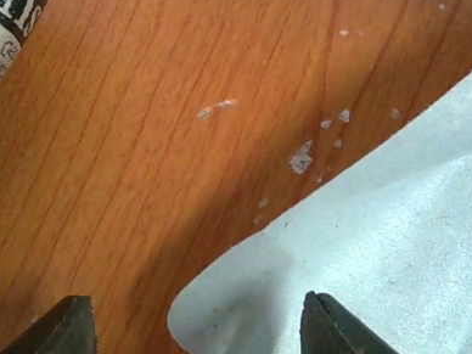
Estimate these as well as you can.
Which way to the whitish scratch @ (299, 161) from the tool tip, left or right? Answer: right
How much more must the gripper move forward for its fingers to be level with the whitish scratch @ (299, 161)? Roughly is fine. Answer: 37 millimetres
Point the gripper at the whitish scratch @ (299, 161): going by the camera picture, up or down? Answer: up
